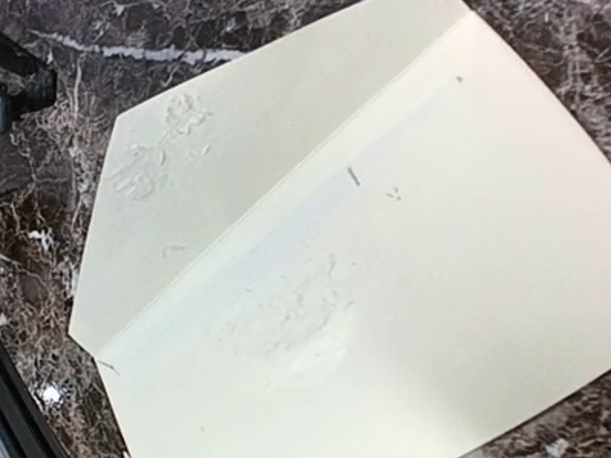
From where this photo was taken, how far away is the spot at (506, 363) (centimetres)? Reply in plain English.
I'd say 13.8 centimeters.
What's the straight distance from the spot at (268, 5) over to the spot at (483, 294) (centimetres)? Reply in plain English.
Best guess: 13.9 centimeters.
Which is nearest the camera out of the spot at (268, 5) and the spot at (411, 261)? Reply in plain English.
The spot at (411, 261) is the nearer one.
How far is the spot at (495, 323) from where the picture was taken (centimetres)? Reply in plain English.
About 14.1 centimeters.
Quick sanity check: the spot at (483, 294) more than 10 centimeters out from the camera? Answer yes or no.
Yes.
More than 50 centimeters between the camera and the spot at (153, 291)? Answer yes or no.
No.
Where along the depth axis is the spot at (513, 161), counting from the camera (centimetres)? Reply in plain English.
It's roughly 14.3 centimeters from the lens.
